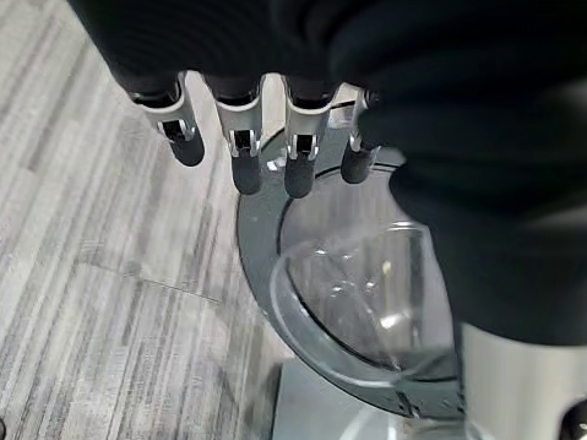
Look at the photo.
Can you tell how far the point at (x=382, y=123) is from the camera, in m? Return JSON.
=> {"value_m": 0.068}
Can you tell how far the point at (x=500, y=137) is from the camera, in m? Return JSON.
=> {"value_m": 0.052}
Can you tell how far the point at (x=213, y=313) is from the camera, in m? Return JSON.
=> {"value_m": 0.735}
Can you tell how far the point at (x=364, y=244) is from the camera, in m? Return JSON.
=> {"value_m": 0.433}
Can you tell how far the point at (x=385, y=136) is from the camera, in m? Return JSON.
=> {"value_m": 0.070}
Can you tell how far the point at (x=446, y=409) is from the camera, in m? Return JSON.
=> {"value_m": 0.476}
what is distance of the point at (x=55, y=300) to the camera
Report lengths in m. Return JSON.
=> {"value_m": 0.572}
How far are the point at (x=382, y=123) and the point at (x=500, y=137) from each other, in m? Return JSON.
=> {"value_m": 0.020}
